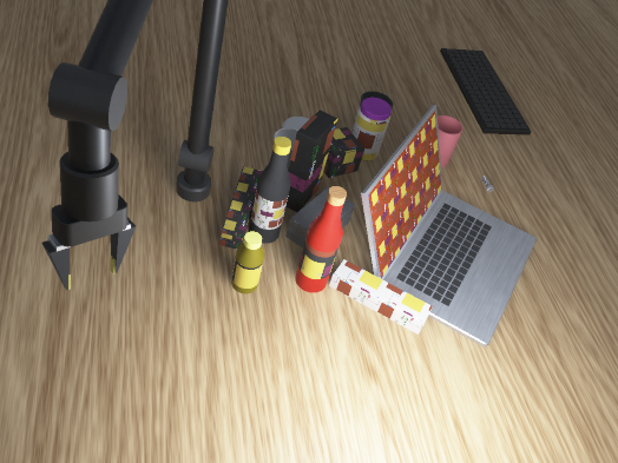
0.6m — is the box seen at (380, 296) closer than that to the camera?
(1) Yes (2) No
-> (2)
How far is pixel (242, 277) from me, looking through this camera?
(1) 0.4m (2) 1.2m (3) 0.2m (4) 0.7m
-> (2)
Which of these is closer to the viewer: pixel (339, 153) or pixel (471, 377)?
(1) pixel (339, 153) (2) pixel (471, 377)
-> (2)
depth from camera for pixel (444, 313)
(1) 1.3m (2) 3.5m (3) 5.7m (4) 2.1m
-> (1)
Depth estimate for pixel (454, 305), please.
(1) 1.3m (2) 0.7m
-> (1)
Find the distance between pixel (204, 154) and the camera.
(1) 3.8m (2) 2.2m (3) 6.4m (4) 1.3m
-> (4)
